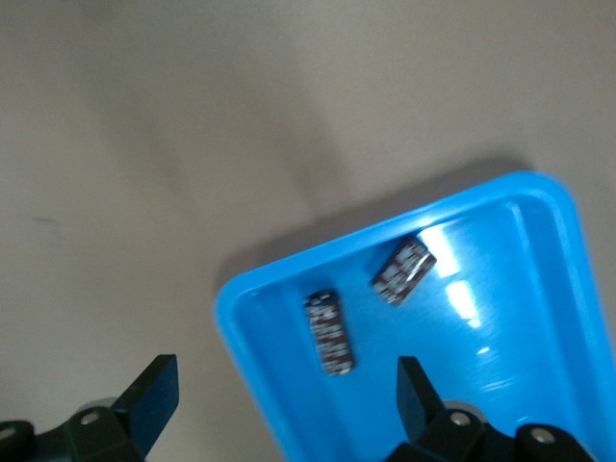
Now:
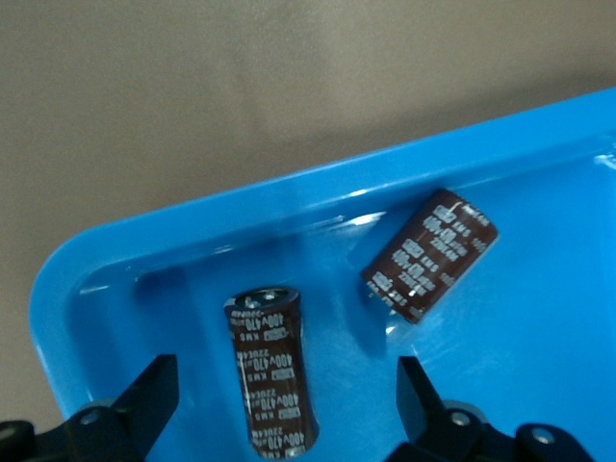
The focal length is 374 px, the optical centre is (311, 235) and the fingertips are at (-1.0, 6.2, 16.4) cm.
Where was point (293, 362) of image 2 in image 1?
[340, 328]
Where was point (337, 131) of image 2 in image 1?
[352, 205]
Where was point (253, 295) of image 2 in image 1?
[316, 296]
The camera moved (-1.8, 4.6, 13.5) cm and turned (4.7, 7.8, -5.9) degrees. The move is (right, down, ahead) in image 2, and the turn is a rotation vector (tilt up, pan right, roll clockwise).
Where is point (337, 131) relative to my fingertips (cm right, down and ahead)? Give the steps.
Same point in image 1: (352, 205)
Lens distortion: small
Without the rotation = (352, 205) rotated by (-4.7, -7.8, 5.9) degrees = (302, 238)
Disparity in y = 238 - 131 = 107 px
Pixels from centre = 238 - 235 = 3 px
Depth = (focal length * move down - pixels from centre * move ahead) / disparity = (374 * 4.6 - 3 * 13.5) / 107 = (1720.4 - 40.5) / 107 = 1679.9 / 107 = 15.7 cm
Right of the camera = (x - centre x) * depth / focal length = (337 - 311) * 15.7 / 374 = 1.1 cm
Down from the camera = (y - centre y) * depth / focal length = (131 - 235) * 15.7 / 374 = -4.4 cm
Offset = (right, down, depth) - fingertips = (1.1, -4.4, 15.7) - (-1.0, 6.2, 16.4) = (2.1, -10.6, -0.7) cm
Is that point where the fingertips would close? no
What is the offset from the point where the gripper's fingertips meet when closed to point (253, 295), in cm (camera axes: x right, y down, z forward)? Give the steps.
Same point in image 1: (316, 296)
Lens distortion: small
Without the rotation = (316, 296) rotated by (-4.7, -7.8, 5.9) degrees = (256, 326)
Disparity in y = 326 - 295 = 31 px
Pixels from centre = 326 - 235 = 91 px
Depth = (focal length * move down - pixels from centre * move ahead) / disparity = (374 * 4.6 - 91 * 13.5) / 31 = (1720.4 - 1228.5) / 31 = 491.9 / 31 = 15.9 cm
Right of the camera = (x - centre x) * depth / focal length = (253 - 311) * 15.9 / 374 = -2.5 cm
Down from the camera = (y - centre y) * depth / focal length = (295 - 235) * 15.9 / 374 = 2.6 cm
Offset = (right, down, depth) - fingertips = (-2.5, 2.6, 15.9) - (-1.0, 6.2, 16.4) = (-1.5, -3.6, -0.5) cm
Is that point where the fingertips would close? no
